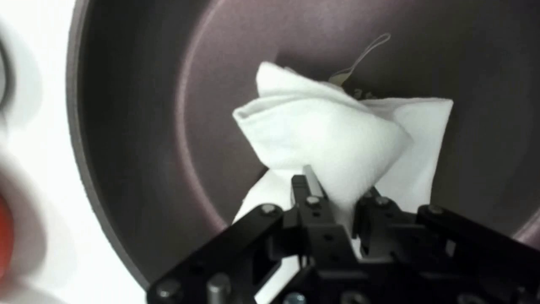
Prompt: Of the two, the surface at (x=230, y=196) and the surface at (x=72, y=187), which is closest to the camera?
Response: surface at (x=230, y=196)

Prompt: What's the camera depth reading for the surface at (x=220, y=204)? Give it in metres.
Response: 0.222

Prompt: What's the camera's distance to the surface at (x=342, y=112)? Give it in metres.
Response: 0.145

